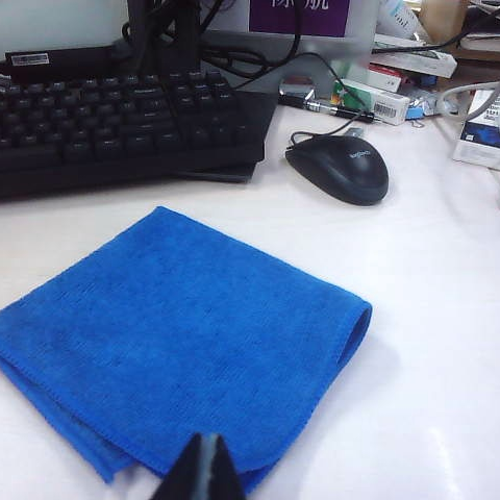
Prompt: Compute the lateral displacement of the black computer mouse from the center of the fingertips. (in cm)
Response: 7.6 centimetres right

Prompt: Please find the distance between the black keyboard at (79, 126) and the gripper's fingertips. (in cm)
Response: 36.7 centimetres

Prompt: From the camera, how far is the black computer mouse, in cm?
Response: 39.4 centimetres

